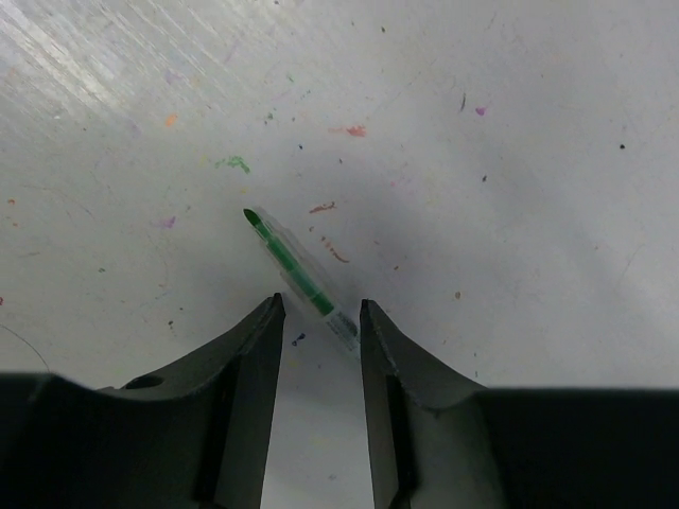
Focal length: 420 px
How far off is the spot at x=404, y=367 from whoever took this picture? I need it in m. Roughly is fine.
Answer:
Maybe 0.09 metres.
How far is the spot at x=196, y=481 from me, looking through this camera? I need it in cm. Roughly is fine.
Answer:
Its depth is about 7 centimetres.
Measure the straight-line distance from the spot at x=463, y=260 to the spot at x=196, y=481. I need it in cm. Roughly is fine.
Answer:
12 centimetres or so.
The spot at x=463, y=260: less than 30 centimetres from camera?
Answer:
yes
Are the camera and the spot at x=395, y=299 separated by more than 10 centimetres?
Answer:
yes
